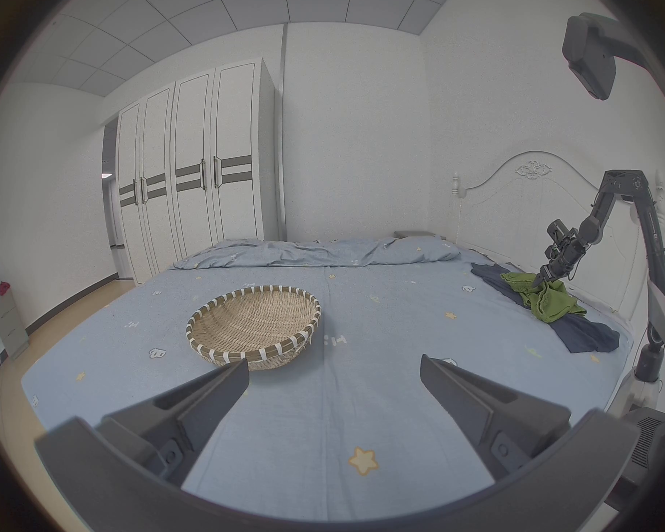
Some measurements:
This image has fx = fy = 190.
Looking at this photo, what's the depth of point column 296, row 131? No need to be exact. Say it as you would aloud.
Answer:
one hundred fifty-eight centimetres
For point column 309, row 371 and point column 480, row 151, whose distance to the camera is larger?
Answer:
point column 480, row 151
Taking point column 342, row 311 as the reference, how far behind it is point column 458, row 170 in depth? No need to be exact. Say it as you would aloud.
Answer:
seventy-five centimetres
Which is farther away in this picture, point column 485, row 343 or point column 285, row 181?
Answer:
point column 285, row 181
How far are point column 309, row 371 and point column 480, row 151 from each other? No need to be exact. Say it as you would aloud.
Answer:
one hundred sixty centimetres
